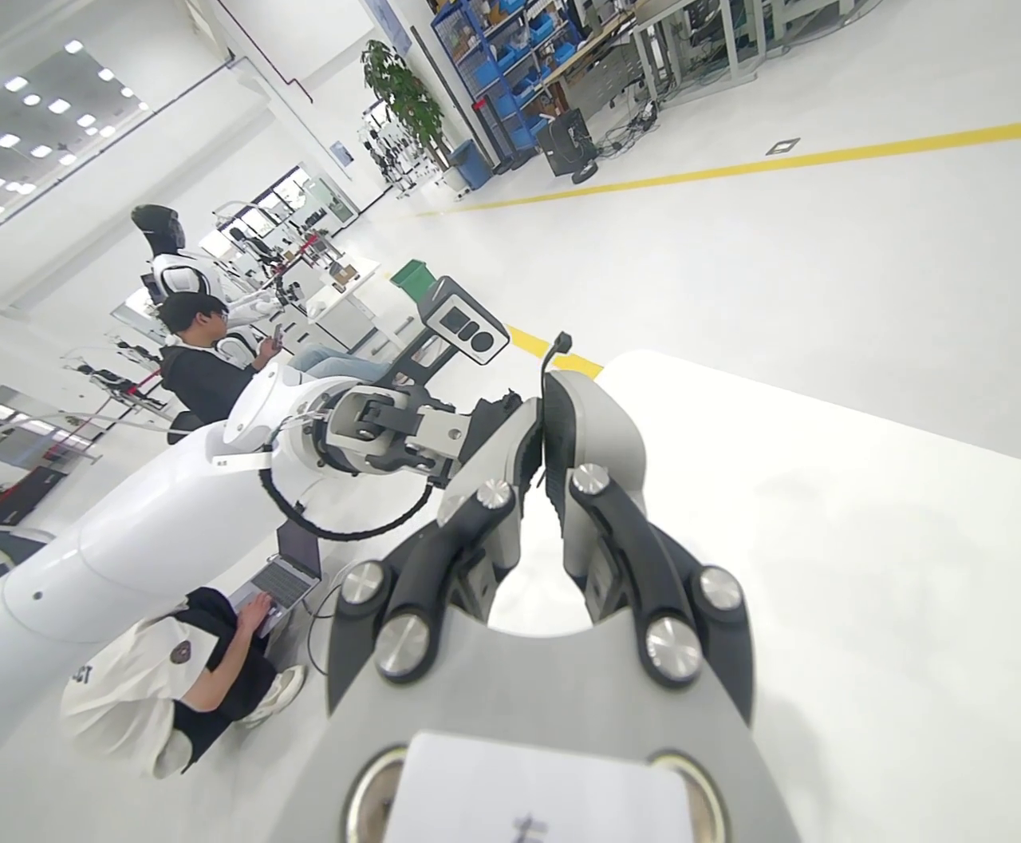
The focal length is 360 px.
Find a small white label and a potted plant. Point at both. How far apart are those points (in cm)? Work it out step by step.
Small white label: pixel (463, 789), depth ≈ 4.3 cm
Potted plant: pixel (409, 100), depth ≈ 421.4 cm
Difference in the image plane ≈ 384.7 cm
Depth difference = 421.4 − 4.3 = 417.1 cm
Distance = √(difference in the image plane² + depth difference²) = √(384.7² + 417.1²) = 567.4 cm
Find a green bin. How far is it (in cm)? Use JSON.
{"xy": [412, 276], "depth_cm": 239.7}
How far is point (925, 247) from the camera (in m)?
1.189
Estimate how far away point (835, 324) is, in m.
1.190
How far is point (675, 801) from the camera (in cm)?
4.3
